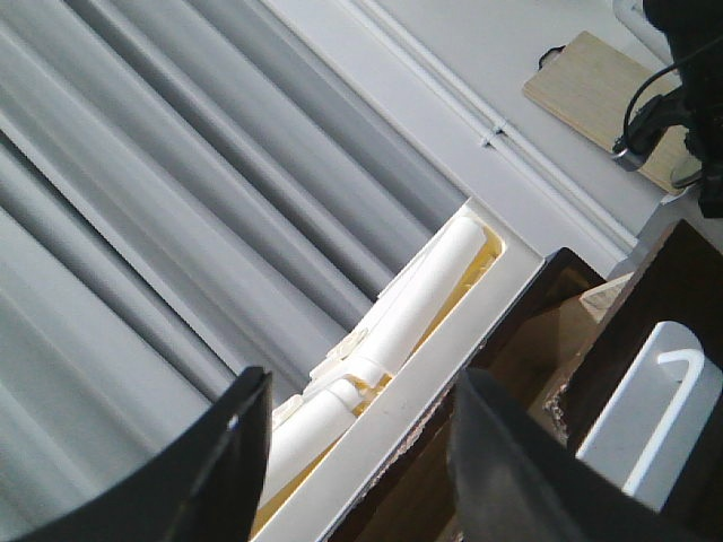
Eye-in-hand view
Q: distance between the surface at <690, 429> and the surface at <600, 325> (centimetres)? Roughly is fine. About 6 cm
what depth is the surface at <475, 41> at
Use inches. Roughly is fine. About 48 in
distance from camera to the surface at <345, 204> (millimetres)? About 1032 mm
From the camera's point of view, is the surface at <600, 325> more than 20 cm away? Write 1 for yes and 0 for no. 1
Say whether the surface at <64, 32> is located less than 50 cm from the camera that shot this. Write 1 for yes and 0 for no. 0
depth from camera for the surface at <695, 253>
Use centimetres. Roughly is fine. About 30 cm
